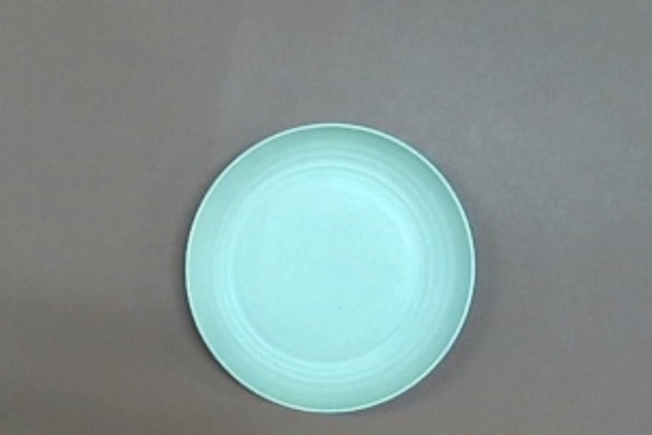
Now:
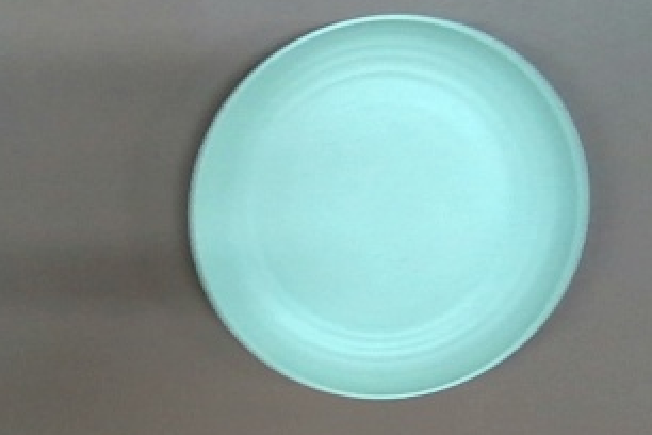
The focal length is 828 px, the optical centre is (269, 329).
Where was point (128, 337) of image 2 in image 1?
[119, 341]
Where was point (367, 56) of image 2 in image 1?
[332, 154]
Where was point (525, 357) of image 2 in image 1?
[424, 400]
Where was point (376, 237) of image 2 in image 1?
[322, 287]
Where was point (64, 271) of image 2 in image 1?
[81, 280]
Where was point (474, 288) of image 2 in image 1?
[390, 337]
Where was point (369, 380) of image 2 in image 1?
[302, 398]
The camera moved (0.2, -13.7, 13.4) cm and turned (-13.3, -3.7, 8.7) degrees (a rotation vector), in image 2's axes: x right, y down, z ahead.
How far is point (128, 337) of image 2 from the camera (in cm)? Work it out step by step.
Match in image 1: (119, 341)
Lens distortion: small
Corrected for the turn = (119, 341) rotated by (13.3, 3.7, -8.7) degrees = (160, 166)
Shift in y = 166 - 337 = -171 px
Pixels from centre = 166 - 329 = -163 px
Depth = (focal length * move down - pixels from centre * move ahead) / shift = (828 * (-13.7) - (-163) * 13.4) / (-171) = (-11343.6 - (-2184.2)) / (-171) = -9159.4 / (-171) = 53.6 cm
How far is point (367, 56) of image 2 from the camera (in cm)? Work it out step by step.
Match in image 1: (332, 154)
Lens distortion: small
Corrected for the turn = (332, 154) rotated by (13.3, 3.7, -8.7) degrees = (348, -75)
Shift in y = -75 - 56 = -131 px
Pixels from centre = -75 - 329 = -404 px
Depth = (focal length * move down - pixels from centre * move ahead) / shift = (828 * (-13.7) - (-404) * 13.4) / (-131) = (-11343.6 - (-5413.6)) / (-131) = -5930 / (-131) = 45.3 cm
